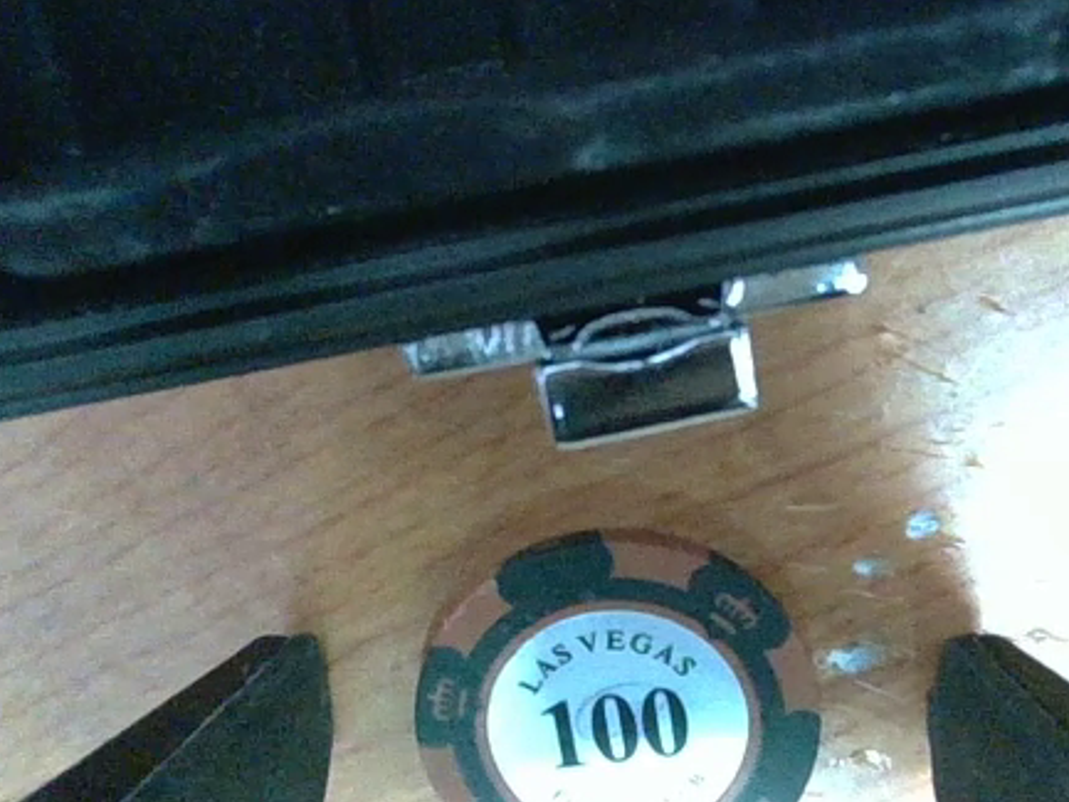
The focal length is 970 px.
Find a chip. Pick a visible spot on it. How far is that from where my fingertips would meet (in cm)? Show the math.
Where the fingertips would meet: pixel (632, 695), depth: about 9.5 cm
Chip: pixel (620, 724), depth: about 9.6 cm
Ahead = object depth - fingertip depth = 9.6 - 9.5 = 0.1 cm
Right of the fingertips: about -0.1 cm
Down from the fingertips: about 0.3 cm
Total distance = sqrt(ahead^2 + right^2 + down^2) = sqrt(0.1^2 + (-0.1)^2 + 0.3^2) = 0.3 cm
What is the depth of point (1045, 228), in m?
0.09
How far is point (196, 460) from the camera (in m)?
0.09
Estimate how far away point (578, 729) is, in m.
0.10
